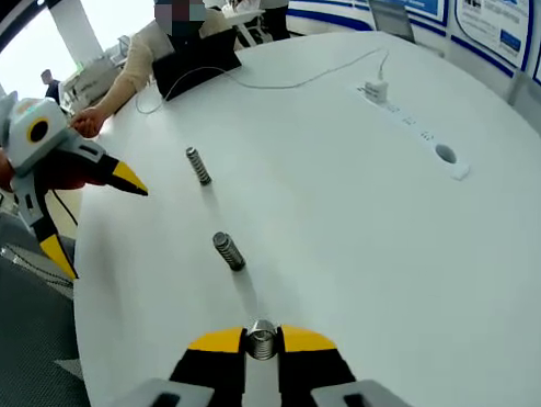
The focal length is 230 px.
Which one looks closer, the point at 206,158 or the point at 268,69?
the point at 206,158

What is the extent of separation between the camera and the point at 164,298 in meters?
0.209

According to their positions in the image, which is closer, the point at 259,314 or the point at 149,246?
the point at 259,314

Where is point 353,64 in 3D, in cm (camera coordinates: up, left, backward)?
(35.9, -21.2, -48.6)

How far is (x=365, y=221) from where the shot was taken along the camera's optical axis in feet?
0.763

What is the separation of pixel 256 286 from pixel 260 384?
0.306ft

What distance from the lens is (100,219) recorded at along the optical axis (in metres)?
0.293

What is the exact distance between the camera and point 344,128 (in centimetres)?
32.7

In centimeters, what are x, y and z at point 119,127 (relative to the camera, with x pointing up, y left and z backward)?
(20.0, 38.0, -47.4)

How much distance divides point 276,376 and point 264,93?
45.4 cm

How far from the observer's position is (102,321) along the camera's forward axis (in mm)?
195

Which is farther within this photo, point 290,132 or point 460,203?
point 290,132

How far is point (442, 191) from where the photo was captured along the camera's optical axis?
23.9cm

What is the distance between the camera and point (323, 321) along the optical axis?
0.180 m

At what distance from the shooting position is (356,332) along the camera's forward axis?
16.9 centimetres

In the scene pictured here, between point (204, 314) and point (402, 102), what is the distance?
0.472 m

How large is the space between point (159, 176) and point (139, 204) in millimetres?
55
